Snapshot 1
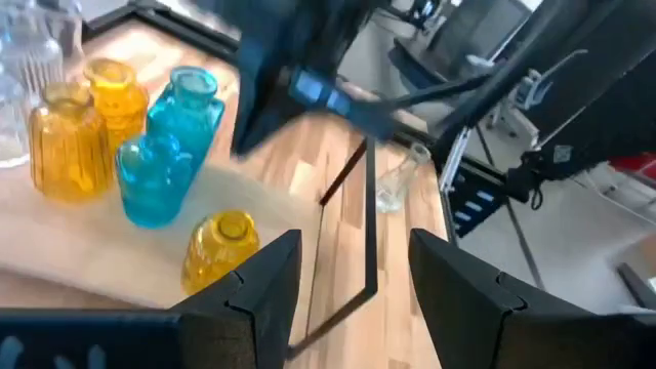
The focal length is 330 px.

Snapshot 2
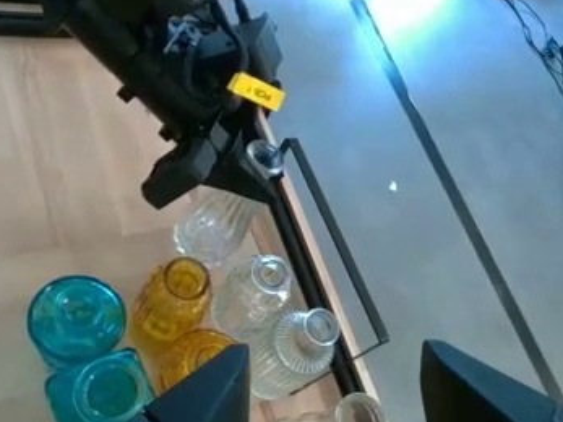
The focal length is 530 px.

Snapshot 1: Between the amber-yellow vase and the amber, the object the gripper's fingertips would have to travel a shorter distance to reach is the amber.
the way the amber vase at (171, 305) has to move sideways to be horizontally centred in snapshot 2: right.
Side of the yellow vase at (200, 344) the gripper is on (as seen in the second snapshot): right
